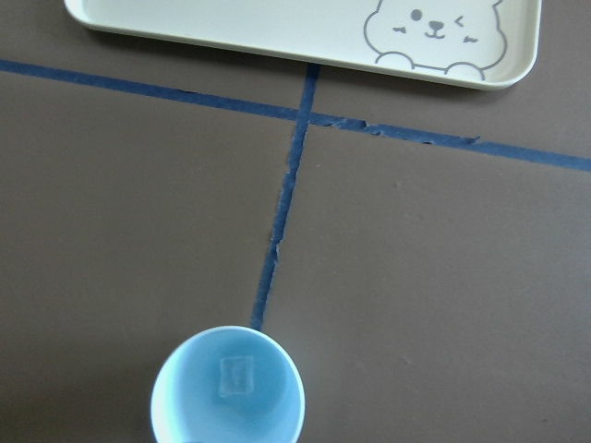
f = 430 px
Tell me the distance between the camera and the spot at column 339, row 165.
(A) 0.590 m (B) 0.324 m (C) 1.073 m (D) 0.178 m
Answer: (B) 0.324 m
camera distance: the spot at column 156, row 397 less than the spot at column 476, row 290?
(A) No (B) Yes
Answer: (B) Yes
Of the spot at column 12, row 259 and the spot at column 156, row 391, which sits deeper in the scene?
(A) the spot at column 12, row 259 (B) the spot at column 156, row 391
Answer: (A) the spot at column 12, row 259
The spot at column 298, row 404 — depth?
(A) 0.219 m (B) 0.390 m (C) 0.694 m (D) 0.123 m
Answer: (A) 0.219 m
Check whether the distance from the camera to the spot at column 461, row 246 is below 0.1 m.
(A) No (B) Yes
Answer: (A) No
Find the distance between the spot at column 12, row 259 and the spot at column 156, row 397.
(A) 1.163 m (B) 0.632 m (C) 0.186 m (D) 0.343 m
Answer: (C) 0.186 m
